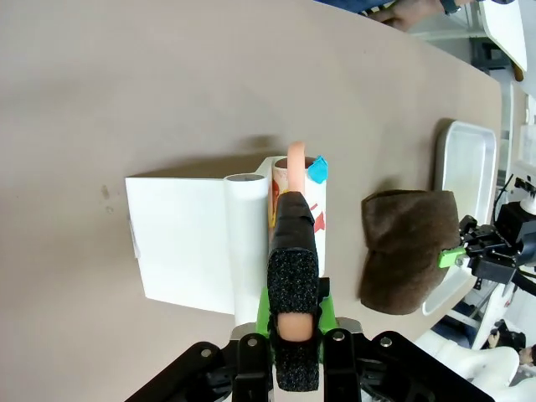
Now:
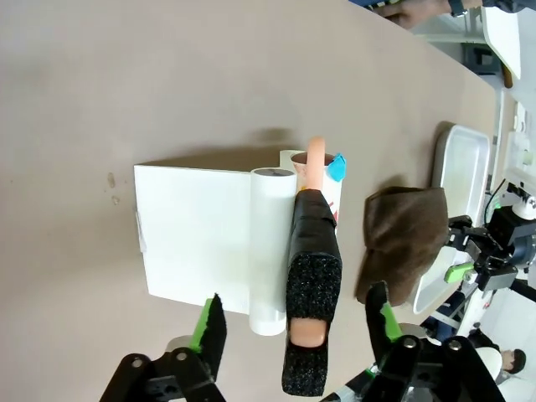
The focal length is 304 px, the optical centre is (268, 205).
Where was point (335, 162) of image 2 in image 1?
[315, 164]
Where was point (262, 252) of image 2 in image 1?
[239, 254]
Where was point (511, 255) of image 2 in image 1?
[519, 252]
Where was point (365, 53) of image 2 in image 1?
[351, 55]
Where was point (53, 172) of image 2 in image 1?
[52, 187]
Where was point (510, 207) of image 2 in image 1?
[518, 202]
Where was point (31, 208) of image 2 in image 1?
[34, 219]
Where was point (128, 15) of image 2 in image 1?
[112, 40]
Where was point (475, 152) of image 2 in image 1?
[481, 147]
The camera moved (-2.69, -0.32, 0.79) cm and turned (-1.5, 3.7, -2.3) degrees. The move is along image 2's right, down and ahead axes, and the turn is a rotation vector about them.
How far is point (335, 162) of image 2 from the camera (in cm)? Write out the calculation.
Match in image 1: (315, 164)
Lens distortion: small
Corrected for the turn = (315, 164) rotated by (1.5, -3.7, 2.3) degrees = (297, 158)
Shift in x = 297 - 335 = -38 px
Pixels from centre = 297 - 268 = 29 px
Depth = (focal length * move right - pixels from centre * move ahead) / shift = (304 * (-2.69) - 29 * 0.79) / (-38) = (-817.76 - 22.91) / (-38) = -840.67 / (-38) = 22.1 cm
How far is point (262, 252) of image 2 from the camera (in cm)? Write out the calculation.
Match in image 1: (239, 254)
Lens distortion: small
Corrected for the turn = (239, 254) rotated by (1.5, -3.7, 2.3) degrees = (217, 245)
Shift in x = 217 - 262 = -45 px
Pixels from centre = 217 - 268 = -51 px
Depth = (focal length * move right - pixels from centre * move ahead) / shift = (304 * (-2.69) - (-51) * 0.79) / (-45) = (-817.76 - (-40.29)) / (-45) = -777.47 / (-45) = 17.3 cm
